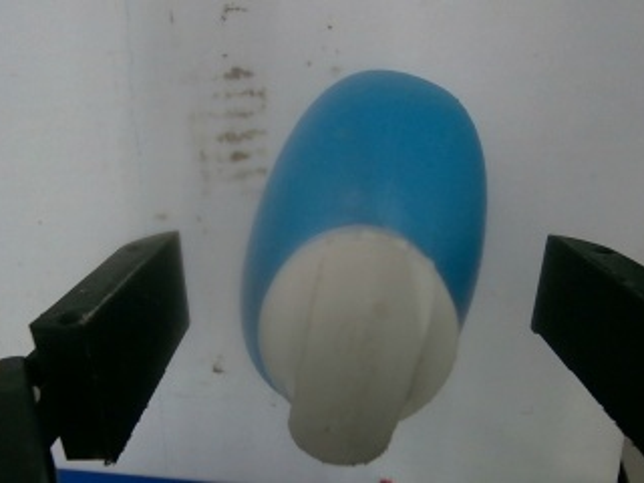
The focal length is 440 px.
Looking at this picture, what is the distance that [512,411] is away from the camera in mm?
271

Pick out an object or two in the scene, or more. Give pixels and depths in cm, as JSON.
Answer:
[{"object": "bottle", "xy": [383, 190], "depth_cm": 8.1}]

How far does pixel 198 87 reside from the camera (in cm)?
24.5

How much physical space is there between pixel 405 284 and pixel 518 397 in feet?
0.811

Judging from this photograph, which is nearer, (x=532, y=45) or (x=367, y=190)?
(x=367, y=190)

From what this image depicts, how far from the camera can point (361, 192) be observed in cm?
8.1

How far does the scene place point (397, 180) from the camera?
8.3 cm

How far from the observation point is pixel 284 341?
2.72 inches

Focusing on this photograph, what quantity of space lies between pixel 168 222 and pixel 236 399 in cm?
12.1

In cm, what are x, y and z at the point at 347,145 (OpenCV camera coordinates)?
(0.5, -1.9, 8.7)

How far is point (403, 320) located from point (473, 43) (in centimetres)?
21.7

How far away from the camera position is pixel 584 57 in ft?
0.754

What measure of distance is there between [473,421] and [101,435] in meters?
0.254

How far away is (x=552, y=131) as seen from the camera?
238mm

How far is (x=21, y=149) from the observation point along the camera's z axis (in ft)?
0.848

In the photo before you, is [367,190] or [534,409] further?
[534,409]

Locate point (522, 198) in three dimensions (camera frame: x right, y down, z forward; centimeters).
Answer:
(11.2, -2.4, 24.6)

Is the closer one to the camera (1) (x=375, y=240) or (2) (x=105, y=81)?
(1) (x=375, y=240)
